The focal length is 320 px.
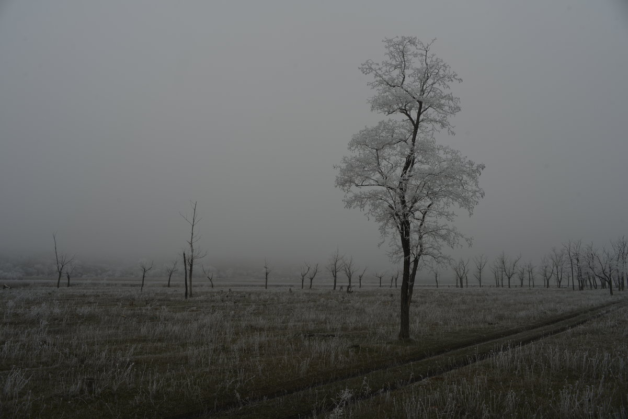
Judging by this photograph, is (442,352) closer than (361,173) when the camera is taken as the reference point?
Yes

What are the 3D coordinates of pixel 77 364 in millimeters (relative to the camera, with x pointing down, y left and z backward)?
(4395, 6726, -9008)

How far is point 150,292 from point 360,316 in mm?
28618

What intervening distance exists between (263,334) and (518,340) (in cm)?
1067

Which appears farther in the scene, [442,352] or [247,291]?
[247,291]

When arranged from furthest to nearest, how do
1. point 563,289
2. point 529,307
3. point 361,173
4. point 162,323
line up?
point 563,289, point 529,307, point 162,323, point 361,173

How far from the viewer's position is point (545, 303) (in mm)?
30203

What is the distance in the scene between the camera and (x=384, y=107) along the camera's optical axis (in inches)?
563

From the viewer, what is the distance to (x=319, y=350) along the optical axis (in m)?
11.1

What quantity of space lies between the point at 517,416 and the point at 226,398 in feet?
20.1

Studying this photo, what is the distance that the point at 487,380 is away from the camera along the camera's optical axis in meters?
8.20

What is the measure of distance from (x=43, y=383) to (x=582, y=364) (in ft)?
46.5

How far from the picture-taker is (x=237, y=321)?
17234 millimetres

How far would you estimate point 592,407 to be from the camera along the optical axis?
593 cm

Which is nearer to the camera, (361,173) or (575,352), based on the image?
(575,352)

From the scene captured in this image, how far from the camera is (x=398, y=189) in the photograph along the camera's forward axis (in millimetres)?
12586

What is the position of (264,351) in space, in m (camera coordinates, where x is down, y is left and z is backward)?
(4.95, 1.72, -11.07)

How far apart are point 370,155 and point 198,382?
33.8ft

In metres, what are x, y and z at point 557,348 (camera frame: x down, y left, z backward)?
(4.76, -8.37, -10.90)

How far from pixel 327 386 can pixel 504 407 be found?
3.93 meters

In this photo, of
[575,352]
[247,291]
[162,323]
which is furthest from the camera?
[247,291]

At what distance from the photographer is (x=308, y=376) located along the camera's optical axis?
344 inches

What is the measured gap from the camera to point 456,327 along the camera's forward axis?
642 inches
